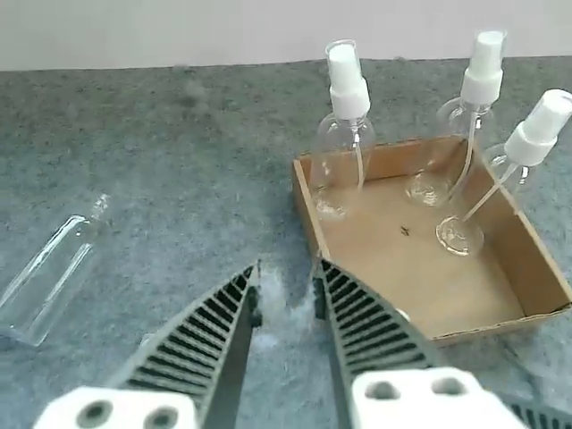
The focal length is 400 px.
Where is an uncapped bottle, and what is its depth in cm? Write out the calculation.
Pixel: (50, 278)
Edge pixels: (9, 336), (108, 197)
Span in the image = √((108 − 9)² + (336 − 197)²) = 171 px
Real span ≈ 11.6 cm
Distance from the camera = focal length × real span / span in the image = 400 × 11.6 / 171 = 27.1 cm
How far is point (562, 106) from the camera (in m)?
0.206
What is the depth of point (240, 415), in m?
0.242
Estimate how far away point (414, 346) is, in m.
0.089
